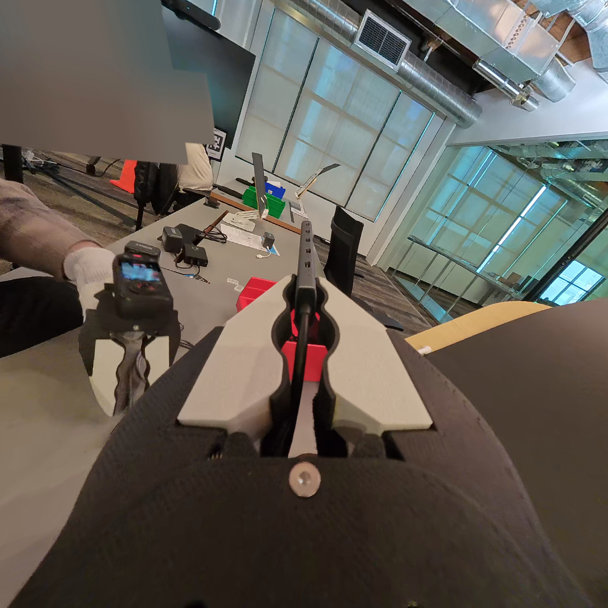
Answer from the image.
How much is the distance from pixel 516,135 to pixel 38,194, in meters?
5.126 meters.
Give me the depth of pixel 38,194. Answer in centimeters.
214.9 centimeters.
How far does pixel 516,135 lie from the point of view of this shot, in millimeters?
3178 millimeters.
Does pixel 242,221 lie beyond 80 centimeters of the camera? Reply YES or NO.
YES.
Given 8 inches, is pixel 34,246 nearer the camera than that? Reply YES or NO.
NO.
